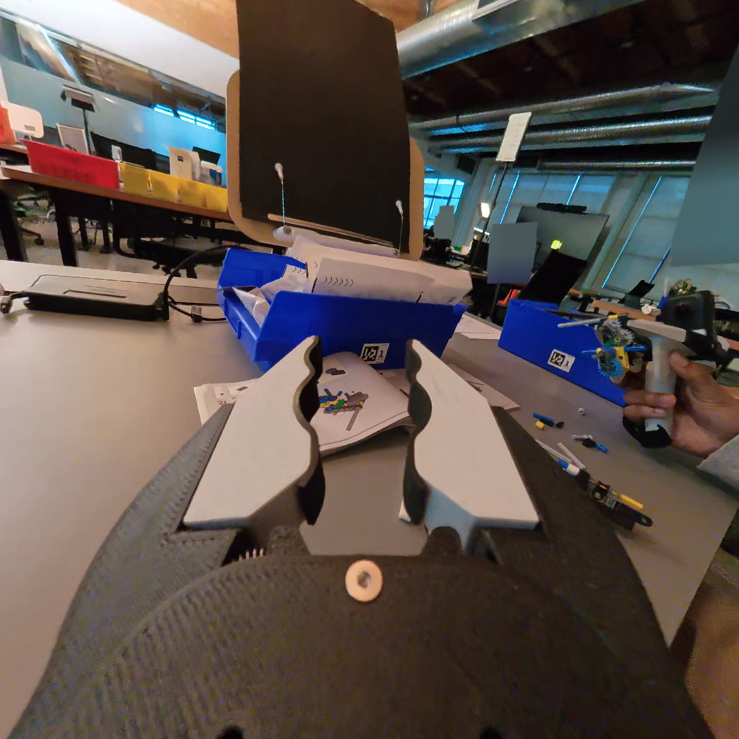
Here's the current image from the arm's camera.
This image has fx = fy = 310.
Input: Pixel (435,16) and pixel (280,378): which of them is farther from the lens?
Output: pixel (435,16)
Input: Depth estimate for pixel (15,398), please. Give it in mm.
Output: 233
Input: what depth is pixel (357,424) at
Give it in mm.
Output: 275
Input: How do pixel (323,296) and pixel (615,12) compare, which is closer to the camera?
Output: pixel (323,296)
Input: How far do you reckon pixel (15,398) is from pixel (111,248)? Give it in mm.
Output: 4192
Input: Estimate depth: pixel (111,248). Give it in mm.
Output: 3326
